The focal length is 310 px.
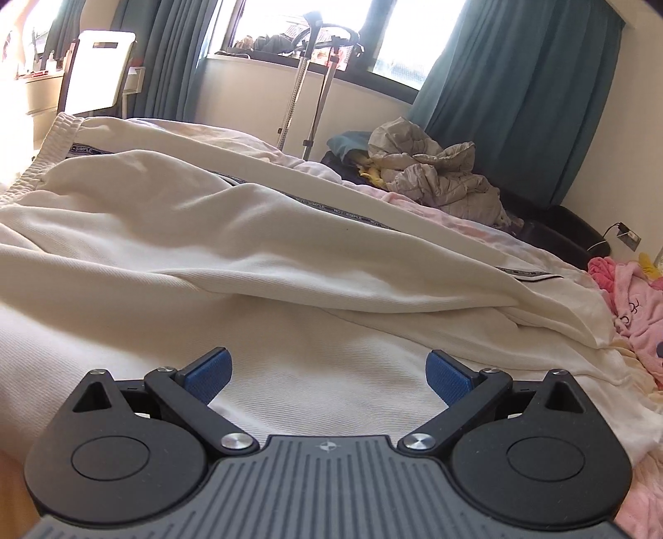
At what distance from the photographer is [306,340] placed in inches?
8.69

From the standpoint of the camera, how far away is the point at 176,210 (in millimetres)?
260

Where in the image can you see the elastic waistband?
(53, 140)

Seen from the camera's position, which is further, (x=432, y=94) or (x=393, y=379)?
(x=432, y=94)

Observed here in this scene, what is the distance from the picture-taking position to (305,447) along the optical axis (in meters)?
0.059

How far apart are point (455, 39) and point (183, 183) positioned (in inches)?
64.92

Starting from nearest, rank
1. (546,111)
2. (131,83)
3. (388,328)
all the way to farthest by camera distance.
(388,328) → (131,83) → (546,111)

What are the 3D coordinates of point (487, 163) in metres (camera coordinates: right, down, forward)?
(0.917, -0.656, 1.543)

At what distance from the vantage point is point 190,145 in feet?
1.117

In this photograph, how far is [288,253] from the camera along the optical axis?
27.4cm

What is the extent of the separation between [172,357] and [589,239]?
76.05 inches

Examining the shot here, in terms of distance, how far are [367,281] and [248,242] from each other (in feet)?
0.365

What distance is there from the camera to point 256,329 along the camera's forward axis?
21.1cm

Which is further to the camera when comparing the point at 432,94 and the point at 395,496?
the point at 432,94

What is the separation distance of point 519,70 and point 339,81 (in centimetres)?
105.0

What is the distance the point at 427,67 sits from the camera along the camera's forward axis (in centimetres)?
143.8

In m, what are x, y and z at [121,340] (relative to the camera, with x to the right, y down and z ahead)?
(-0.124, 0.038, 0.154)

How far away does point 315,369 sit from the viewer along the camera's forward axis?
0.203 metres
